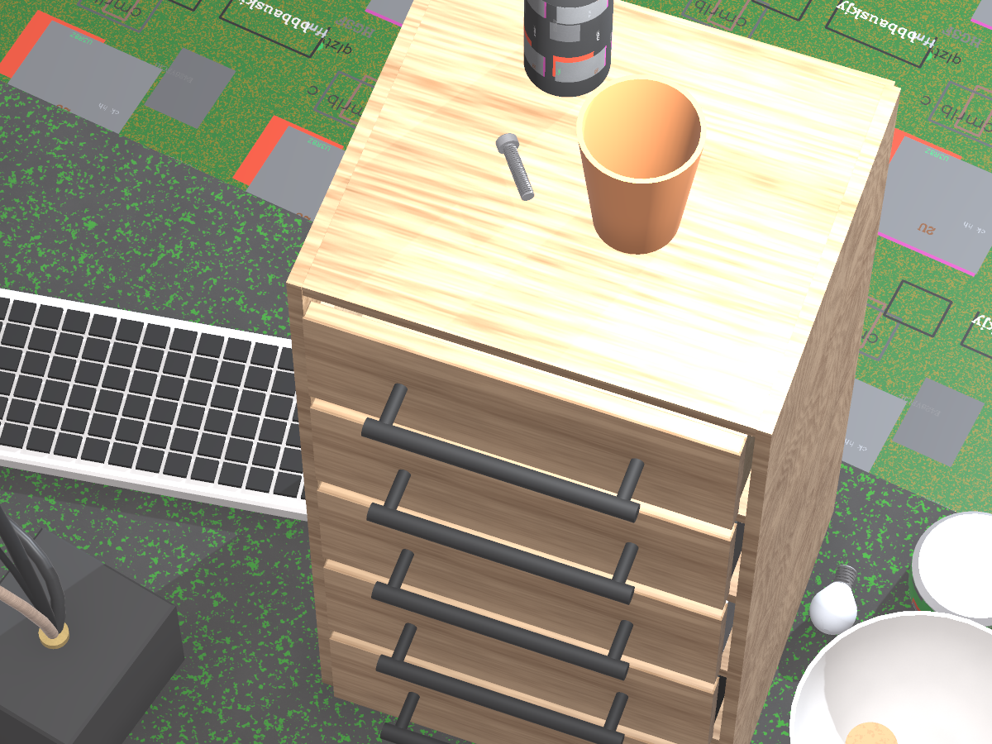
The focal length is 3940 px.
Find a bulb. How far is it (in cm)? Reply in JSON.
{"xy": [835, 603], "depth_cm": 258.6}
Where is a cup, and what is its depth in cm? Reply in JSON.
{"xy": [639, 159], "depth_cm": 216.2}
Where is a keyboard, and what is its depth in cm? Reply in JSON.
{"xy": [150, 404], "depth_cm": 268.0}
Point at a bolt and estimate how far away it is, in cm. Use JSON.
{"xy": [515, 164], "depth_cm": 217.6}
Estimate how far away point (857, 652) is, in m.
2.558
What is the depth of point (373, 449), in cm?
225.5
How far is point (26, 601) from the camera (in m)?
2.528
